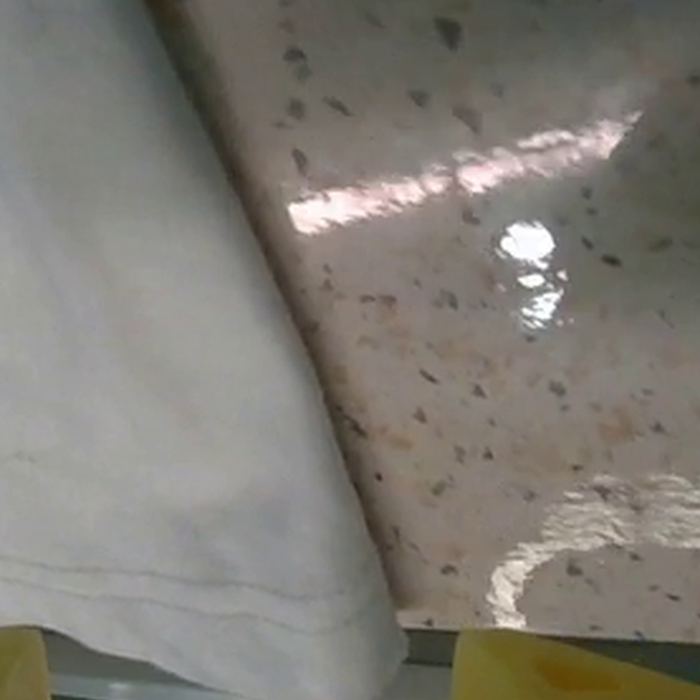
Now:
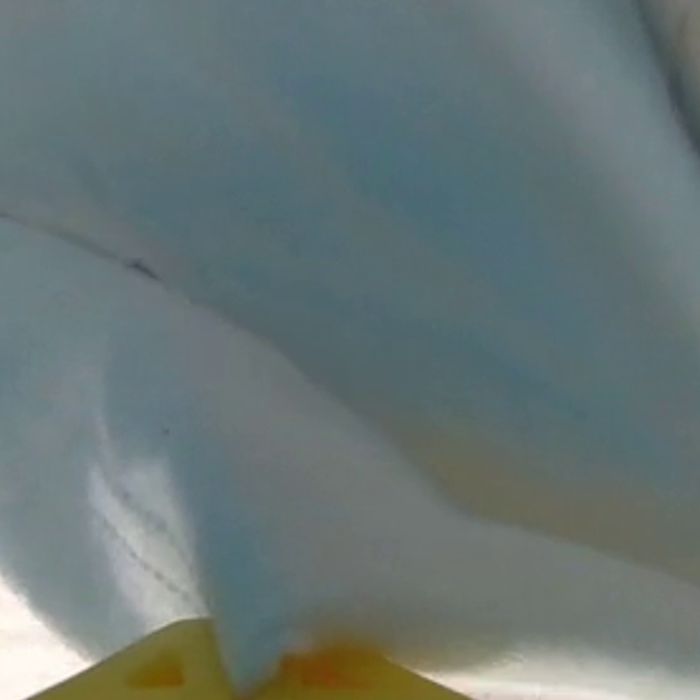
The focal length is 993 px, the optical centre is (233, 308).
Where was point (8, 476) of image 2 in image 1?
out of view
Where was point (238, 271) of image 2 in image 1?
out of view
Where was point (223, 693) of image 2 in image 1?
on the gripper
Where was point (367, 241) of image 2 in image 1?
out of view
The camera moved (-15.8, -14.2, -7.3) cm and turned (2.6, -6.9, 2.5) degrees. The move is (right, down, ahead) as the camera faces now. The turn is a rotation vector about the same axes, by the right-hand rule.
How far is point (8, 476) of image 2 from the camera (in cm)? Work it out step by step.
Same point in image 1: out of view, so can't triangulate
Estimated depth ≈ 15.8 cm
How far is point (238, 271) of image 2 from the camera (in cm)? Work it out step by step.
Same point in image 1: out of view, so can't triangulate
Estimated depth ≈ 18.7 cm
